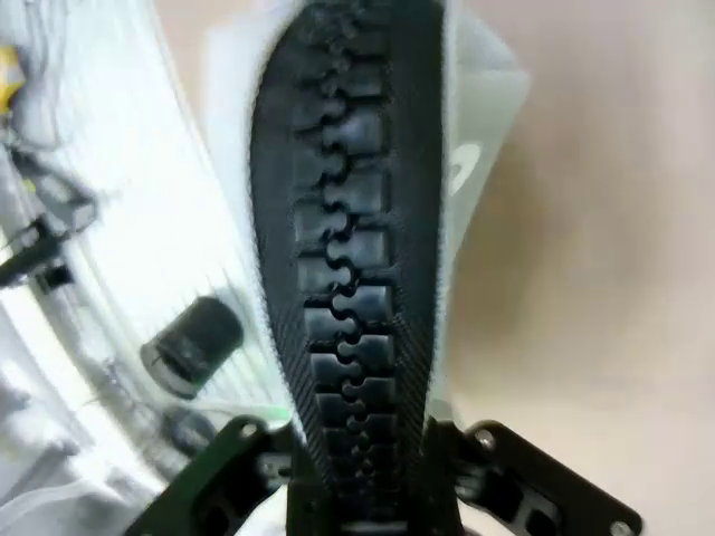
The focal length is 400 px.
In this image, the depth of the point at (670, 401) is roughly 18.1 cm.
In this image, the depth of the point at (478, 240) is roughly 18.0 cm.
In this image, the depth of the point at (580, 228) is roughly 16.0 cm.
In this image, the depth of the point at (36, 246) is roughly 33.1 cm.
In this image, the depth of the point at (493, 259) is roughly 18.2 cm.
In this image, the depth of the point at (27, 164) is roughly 45.7 cm.
